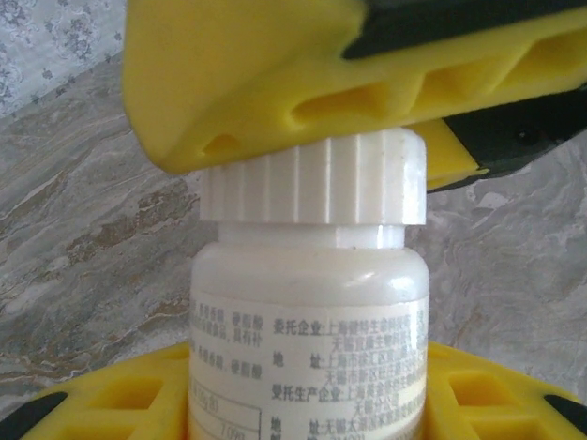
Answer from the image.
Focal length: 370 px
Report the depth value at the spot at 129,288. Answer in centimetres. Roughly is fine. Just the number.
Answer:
29
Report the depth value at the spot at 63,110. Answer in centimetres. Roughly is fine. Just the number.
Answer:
43
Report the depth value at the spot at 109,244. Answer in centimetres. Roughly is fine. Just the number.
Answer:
32
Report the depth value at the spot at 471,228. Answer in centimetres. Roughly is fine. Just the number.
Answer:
34
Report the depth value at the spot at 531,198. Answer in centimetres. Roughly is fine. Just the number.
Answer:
37
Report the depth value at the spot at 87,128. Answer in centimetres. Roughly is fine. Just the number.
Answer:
41
